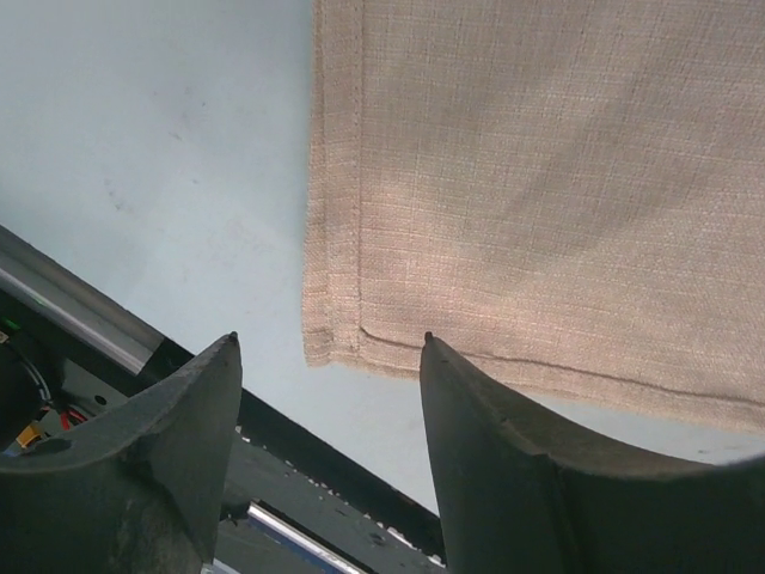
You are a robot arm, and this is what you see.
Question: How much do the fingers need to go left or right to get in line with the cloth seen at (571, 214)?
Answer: Right by 6.9 centimetres

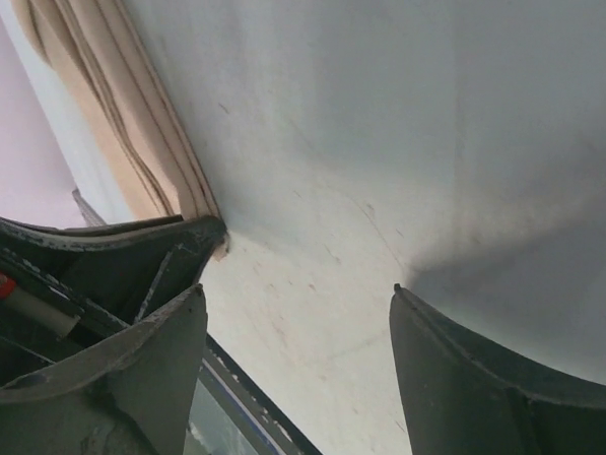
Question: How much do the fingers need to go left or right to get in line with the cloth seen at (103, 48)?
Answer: Left by 11.0 centimetres

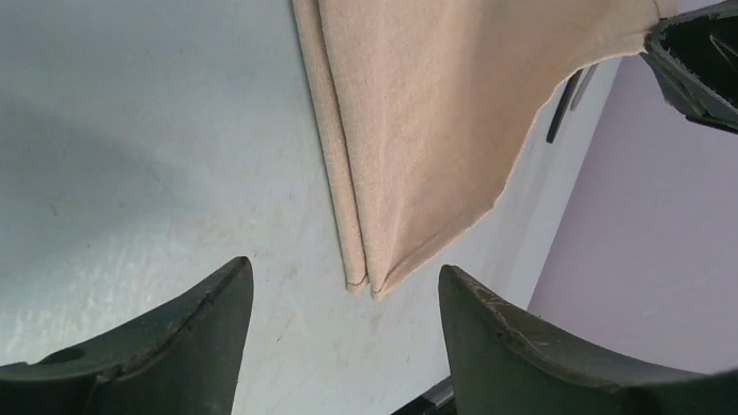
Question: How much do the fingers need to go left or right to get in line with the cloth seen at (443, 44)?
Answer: Right by 5.3 centimetres

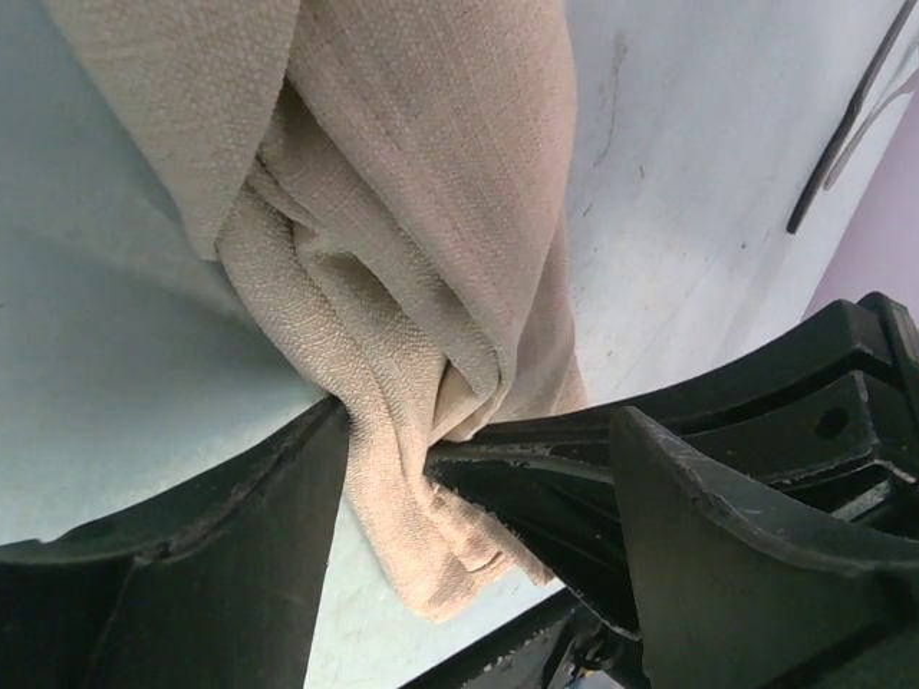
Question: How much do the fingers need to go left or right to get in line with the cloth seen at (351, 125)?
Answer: Left by 2.1 centimetres

